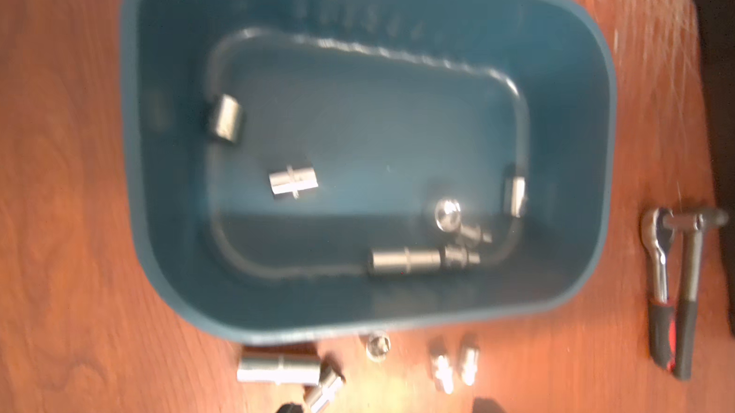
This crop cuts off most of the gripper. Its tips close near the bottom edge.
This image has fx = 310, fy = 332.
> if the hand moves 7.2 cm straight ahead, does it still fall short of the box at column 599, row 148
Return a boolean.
True
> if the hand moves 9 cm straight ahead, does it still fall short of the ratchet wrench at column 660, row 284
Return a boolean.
True
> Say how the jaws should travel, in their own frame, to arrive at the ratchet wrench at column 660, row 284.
It's 259 mm right, 93 mm down and 185 mm forward in the gripper's frame.
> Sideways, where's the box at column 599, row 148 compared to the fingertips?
Roughly 131 mm right.
